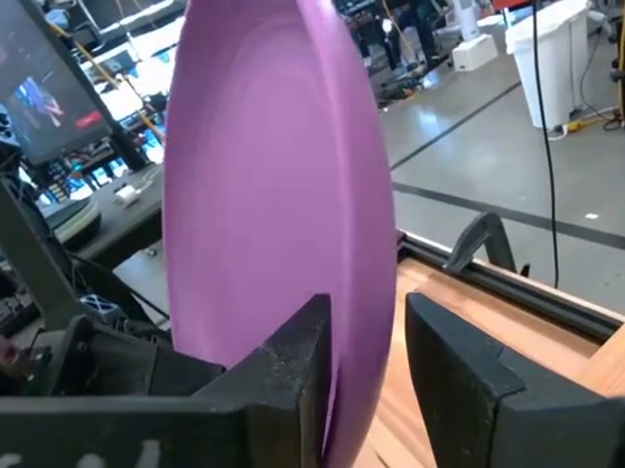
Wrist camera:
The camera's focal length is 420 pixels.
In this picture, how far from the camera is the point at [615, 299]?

Around 135.3 centimeters.

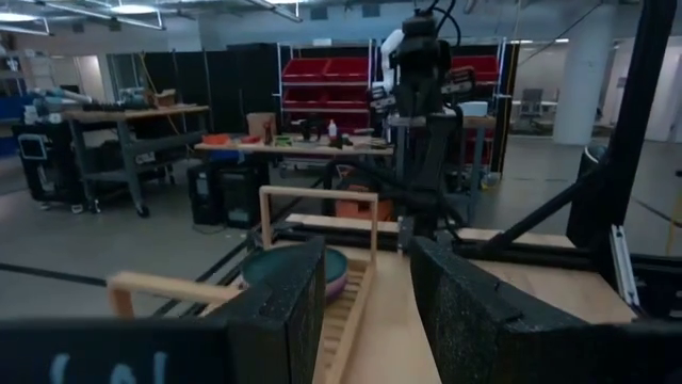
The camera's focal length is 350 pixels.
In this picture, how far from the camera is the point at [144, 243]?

Around 298.6 centimeters.

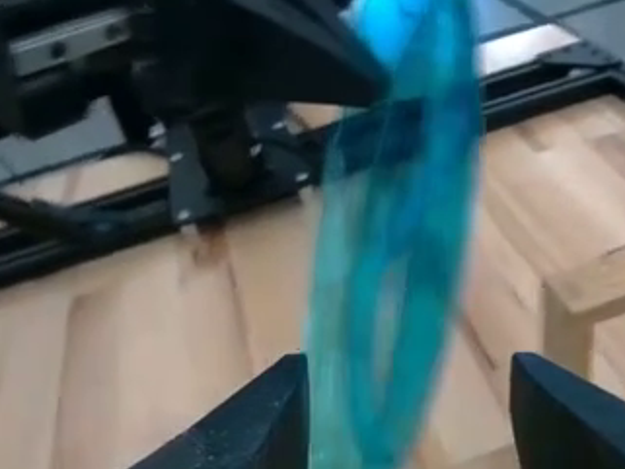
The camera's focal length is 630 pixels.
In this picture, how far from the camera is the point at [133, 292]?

Around 51.8 centimeters.

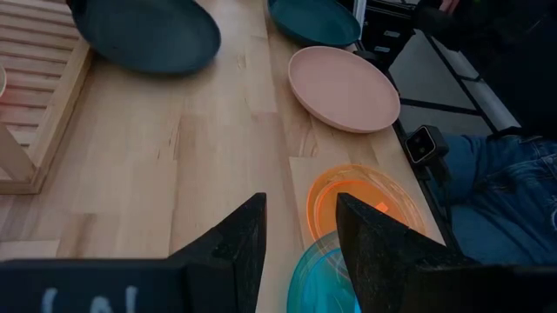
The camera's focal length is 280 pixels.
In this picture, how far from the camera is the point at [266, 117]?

Around 40.9 centimeters.

